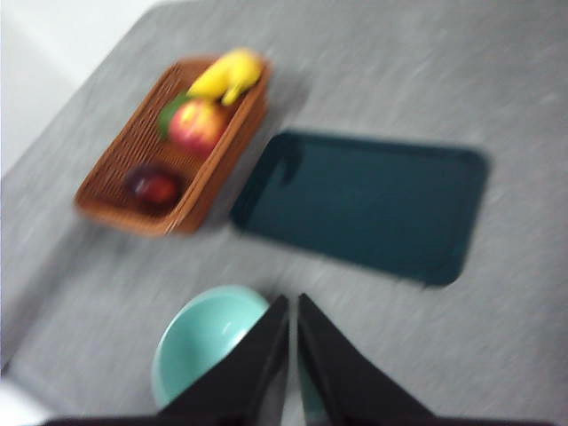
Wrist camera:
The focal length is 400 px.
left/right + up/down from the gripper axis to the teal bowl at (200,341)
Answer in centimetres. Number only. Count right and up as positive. (-8.9, -18.8)
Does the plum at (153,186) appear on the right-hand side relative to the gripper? no
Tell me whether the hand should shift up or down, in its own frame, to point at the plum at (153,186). down
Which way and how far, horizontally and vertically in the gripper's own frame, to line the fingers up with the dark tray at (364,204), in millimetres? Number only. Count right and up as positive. (79, -77)
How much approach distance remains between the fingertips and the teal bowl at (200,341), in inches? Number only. 8.5
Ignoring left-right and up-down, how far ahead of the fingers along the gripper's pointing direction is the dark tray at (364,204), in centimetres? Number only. 30.2
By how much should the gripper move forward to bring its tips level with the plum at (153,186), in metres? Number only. 0.374
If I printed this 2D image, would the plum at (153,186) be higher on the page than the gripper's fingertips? yes
